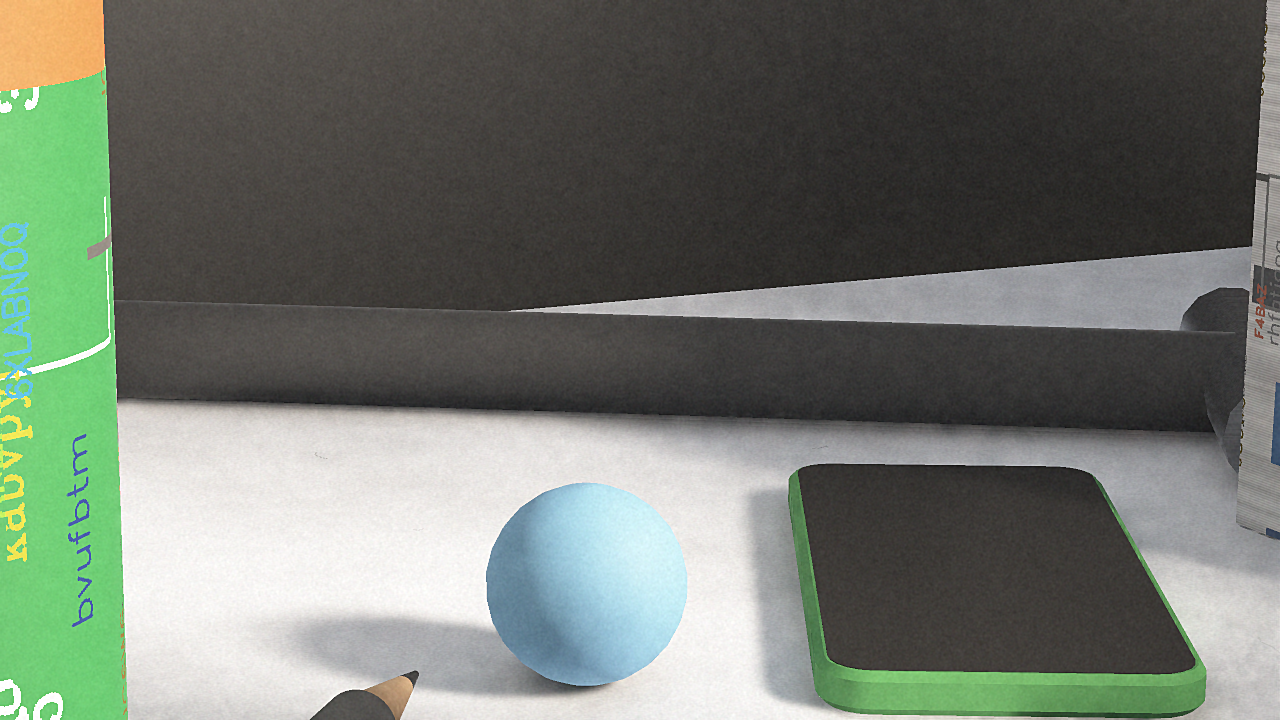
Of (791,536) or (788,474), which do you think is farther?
(788,474)

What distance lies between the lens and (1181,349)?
2.197ft

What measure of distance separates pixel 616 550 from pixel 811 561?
0.076 m

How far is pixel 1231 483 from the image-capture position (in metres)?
0.636

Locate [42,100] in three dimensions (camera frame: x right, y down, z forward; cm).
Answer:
(-7.6, -3.3, 34.9)

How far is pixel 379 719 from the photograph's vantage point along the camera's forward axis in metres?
0.449

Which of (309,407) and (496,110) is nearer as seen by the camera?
(309,407)

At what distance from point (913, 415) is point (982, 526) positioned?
111mm

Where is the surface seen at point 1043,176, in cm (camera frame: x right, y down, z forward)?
(14.9, -6.8, 101.3)

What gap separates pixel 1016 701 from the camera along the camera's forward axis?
481 millimetres

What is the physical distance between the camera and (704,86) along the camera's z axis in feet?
3.100

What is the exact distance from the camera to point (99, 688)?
1.227ft

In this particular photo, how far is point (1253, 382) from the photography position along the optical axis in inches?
23.28

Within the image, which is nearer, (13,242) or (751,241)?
(13,242)

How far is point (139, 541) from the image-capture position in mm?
582

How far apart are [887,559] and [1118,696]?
0.077m
